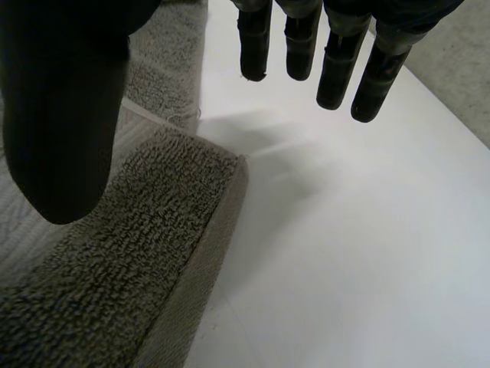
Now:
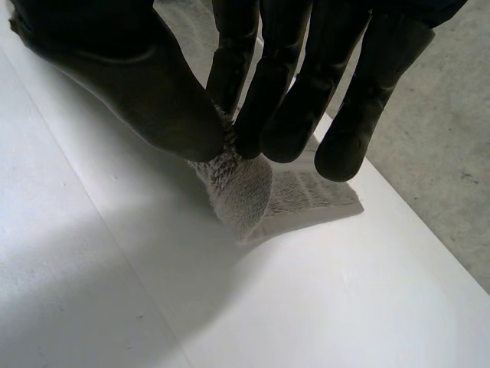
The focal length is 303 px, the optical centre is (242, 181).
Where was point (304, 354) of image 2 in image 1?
out of view
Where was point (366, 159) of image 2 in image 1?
[488, 150]
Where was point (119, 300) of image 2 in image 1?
out of view
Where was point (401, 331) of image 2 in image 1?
out of view
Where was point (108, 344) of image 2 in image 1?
out of view
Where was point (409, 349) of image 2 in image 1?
out of view
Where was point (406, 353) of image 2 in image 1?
out of view
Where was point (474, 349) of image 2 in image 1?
out of view
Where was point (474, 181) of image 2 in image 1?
out of view
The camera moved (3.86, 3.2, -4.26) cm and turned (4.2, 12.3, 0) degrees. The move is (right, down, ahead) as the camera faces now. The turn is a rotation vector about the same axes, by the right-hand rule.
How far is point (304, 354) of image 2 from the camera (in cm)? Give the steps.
Match in image 1: out of view, so can't triangulate
Estimated depth ~ 20.7 cm
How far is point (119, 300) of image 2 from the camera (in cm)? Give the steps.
Match in image 1: out of view, so can't triangulate
Estimated depth ~ 16.2 cm
